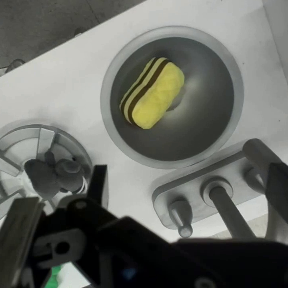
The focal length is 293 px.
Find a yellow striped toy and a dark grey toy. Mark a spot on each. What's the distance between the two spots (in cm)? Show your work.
Yellow striped toy: pixel (156, 94), depth: about 34.8 cm
Dark grey toy: pixel (52, 177), depth: about 32.8 cm
Offset across the image: about 15.2 cm
Depth offset = 34.8 - 32.8 = 2.0 cm
Straight-line distance = sqrt(offset across the image^2 + depth offset^2) = sqrt(15.2^2 + 2.0^2) = 15.3 cm
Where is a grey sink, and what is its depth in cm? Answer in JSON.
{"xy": [234, 94], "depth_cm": 35.1}
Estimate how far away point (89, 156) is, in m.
0.378
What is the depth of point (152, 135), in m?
0.376
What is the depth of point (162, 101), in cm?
35.3
